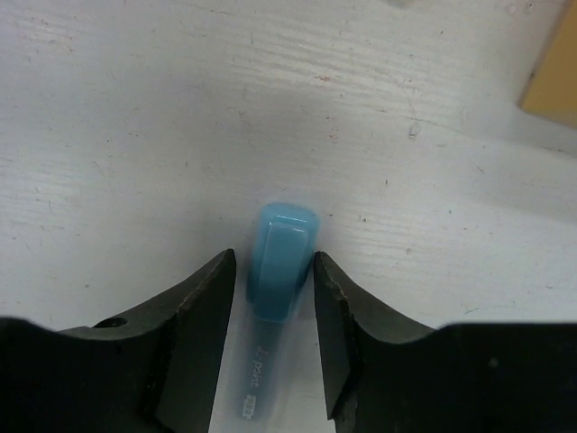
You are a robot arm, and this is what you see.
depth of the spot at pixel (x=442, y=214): 14.5 centimetres
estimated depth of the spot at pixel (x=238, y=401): 16.0 centimetres
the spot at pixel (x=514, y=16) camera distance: 12.4 centimetres
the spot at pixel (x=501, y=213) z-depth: 14.5 centimetres
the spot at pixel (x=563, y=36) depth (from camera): 12.4 centimetres
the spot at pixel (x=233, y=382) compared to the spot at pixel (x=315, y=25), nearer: the spot at pixel (x=315, y=25)
